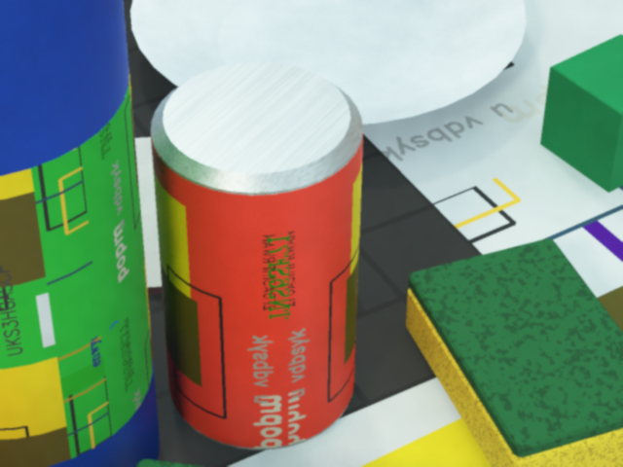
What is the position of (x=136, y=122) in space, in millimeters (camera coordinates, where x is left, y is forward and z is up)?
(76, 689, 49)

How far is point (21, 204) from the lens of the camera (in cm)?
42.1

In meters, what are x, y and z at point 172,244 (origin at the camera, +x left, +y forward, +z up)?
(0.044, 0.497, -0.004)

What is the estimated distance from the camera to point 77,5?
398mm

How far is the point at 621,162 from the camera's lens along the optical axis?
0.648 metres

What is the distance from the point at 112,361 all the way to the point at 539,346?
155 millimetres

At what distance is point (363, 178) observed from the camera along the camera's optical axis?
66.0 cm

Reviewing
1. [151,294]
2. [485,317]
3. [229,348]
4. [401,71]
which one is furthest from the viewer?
[401,71]

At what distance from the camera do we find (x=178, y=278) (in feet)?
1.656

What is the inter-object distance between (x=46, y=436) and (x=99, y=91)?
118 mm

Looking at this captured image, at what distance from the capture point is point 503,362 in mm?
541

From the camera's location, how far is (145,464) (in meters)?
0.494

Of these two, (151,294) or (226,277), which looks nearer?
(226,277)

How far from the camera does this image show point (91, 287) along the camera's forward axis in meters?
0.455

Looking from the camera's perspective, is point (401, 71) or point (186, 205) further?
point (401, 71)

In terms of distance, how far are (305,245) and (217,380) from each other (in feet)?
0.216

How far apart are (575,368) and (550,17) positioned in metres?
0.263
